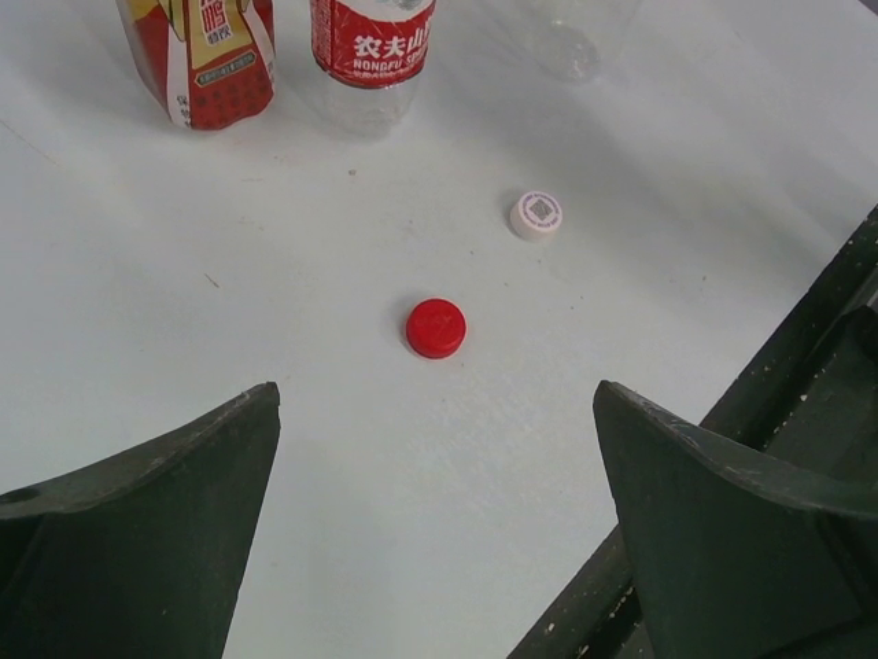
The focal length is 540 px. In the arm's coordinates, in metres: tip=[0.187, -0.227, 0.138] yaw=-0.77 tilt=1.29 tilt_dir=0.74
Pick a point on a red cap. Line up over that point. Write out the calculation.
Red cap: at (436, 323)
Going straight down, the gripper lands at: (389, 470)
Error right in the picture ≈ 0.021 m
Error up in the picture ≈ 0.075 m
Picture right, in the arm's axes = (cos(yaw), sin(yaw)) = (cos(-0.77), sin(-0.77)) = (0.718, -0.696)
Picture up, in the arm's axes = (-sin(yaw), cos(yaw)) = (0.696, 0.718)
Move = error right · picture right + error up · picture up = 0.021 · (0.718, -0.696) + 0.075 · (0.696, 0.718) = (0.067, 0.039) m
Goal = tip + move = (0.187, -0.227) + (0.067, 0.039) = (0.254, -0.188) m
Distance to move = √(0.067² + 0.039²) = 0.078 m
Lined up already (within 0.02 m)? 0.078 ≥ 0.02, so no
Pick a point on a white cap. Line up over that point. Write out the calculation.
White cap: at (538, 216)
Going straight down, the gripper lands at: (389, 470)
Error right in the picture ≈ 0.083 m
Error up in the picture ≈ 0.150 m
Picture right, in the arm's axes = (cos(yaw), sin(yaw)) = (cos(-0.77), sin(-0.77)) = (0.718, -0.696)
Picture up, in the arm's axes = (-sin(yaw), cos(yaw)) = (0.696, 0.718)
Move = error right · picture right + error up · picture up = 0.083 · (0.718, -0.696) + 0.150 · (0.696, 0.718) = (0.164, 0.050) m
Goal = tip + move = (0.187, -0.227) + (0.164, 0.050) = (0.351, -0.177) m
Distance to move = √(0.164² + 0.050²) = 0.171 m
Lined up already (within 0.02 m)? 0.171 ≥ 0.02, so no
